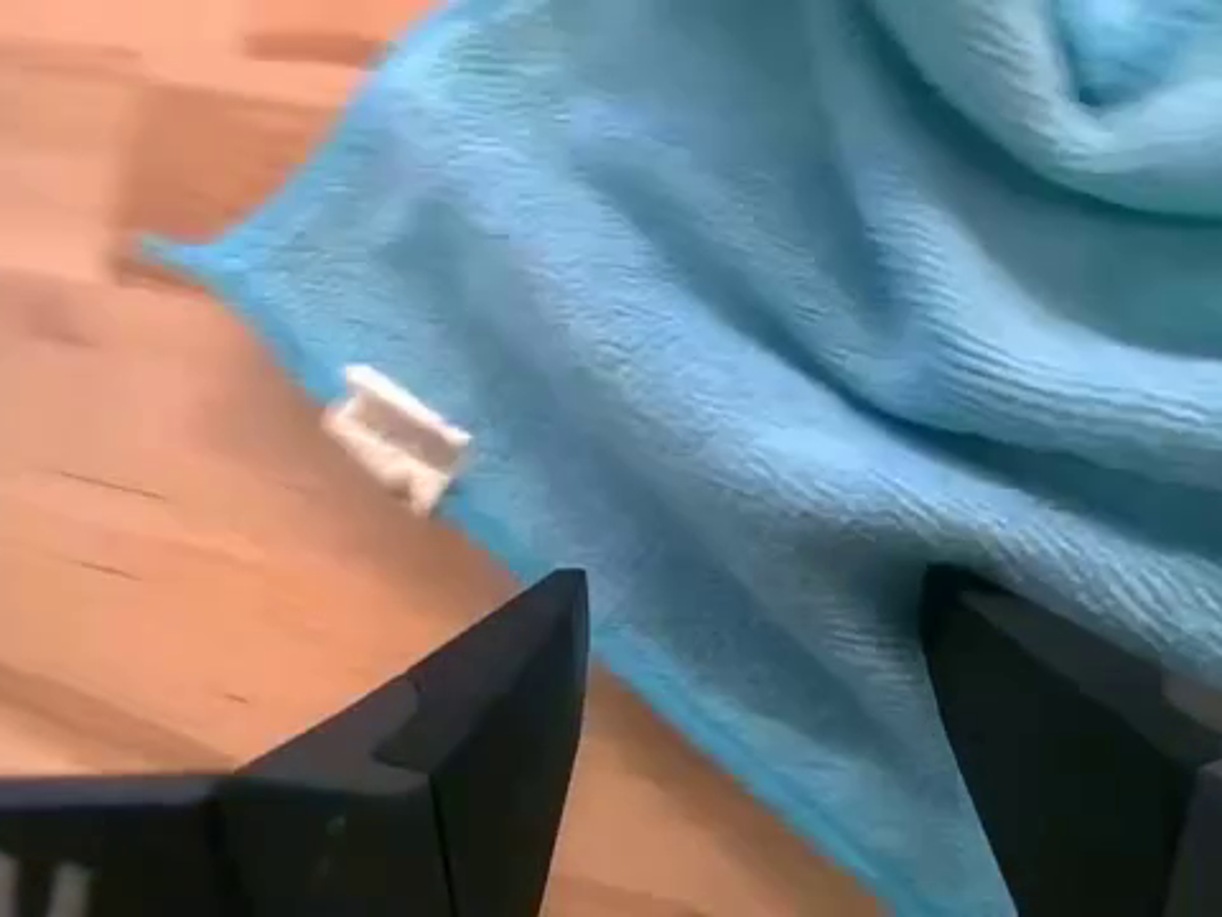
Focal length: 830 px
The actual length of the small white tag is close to 22 mm.
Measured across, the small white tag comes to 14 mm.
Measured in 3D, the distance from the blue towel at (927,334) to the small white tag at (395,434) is 81 mm.
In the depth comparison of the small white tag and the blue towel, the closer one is the blue towel.
